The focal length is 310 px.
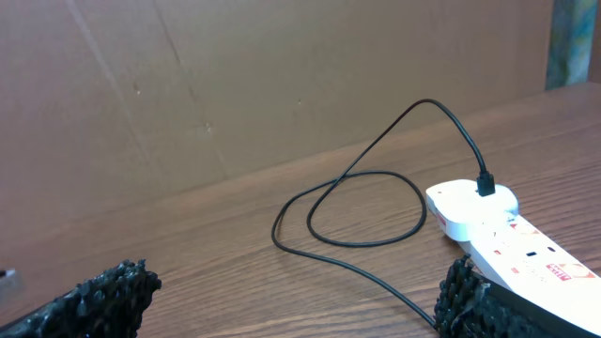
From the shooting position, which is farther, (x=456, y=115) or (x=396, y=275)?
(x=456, y=115)

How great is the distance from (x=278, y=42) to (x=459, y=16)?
1.072 ft

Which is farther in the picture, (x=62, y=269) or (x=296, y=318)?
(x=62, y=269)

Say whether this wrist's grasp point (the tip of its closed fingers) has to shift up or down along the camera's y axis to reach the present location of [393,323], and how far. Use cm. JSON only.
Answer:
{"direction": "down", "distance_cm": 10.4}

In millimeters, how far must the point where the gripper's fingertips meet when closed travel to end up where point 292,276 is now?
276

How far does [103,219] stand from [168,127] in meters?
0.26

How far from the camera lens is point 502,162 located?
1.415 ft

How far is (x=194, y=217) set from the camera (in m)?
0.55

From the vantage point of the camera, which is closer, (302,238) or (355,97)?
(302,238)

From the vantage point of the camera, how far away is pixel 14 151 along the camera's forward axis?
61.6cm

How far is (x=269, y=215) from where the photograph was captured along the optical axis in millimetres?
484

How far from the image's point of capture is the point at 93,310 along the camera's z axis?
0.07 metres

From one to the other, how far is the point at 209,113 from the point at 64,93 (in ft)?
0.90

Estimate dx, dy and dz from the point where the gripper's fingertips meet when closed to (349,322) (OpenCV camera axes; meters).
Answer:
(0.049, 0.110, 0.188)

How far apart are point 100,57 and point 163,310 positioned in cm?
46.0

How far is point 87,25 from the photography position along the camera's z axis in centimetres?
52.7

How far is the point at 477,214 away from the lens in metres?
0.29

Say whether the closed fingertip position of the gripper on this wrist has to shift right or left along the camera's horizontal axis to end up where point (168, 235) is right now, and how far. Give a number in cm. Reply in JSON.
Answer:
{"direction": "left", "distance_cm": 22.1}

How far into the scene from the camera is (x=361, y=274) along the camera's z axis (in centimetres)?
32.3

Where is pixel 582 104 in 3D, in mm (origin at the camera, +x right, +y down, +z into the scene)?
(481, -107, 510)

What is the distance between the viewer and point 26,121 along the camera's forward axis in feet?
1.94

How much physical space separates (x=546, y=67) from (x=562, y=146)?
0.25 metres

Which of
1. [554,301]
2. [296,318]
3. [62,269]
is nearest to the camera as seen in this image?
[554,301]

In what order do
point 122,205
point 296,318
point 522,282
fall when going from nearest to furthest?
1. point 522,282
2. point 296,318
3. point 122,205

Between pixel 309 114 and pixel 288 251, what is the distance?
305 mm

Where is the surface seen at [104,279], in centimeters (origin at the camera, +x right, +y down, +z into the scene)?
(-4.9, 2.8, 7.6)

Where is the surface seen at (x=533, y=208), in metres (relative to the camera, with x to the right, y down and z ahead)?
(0.266, 0.046, 0.340)
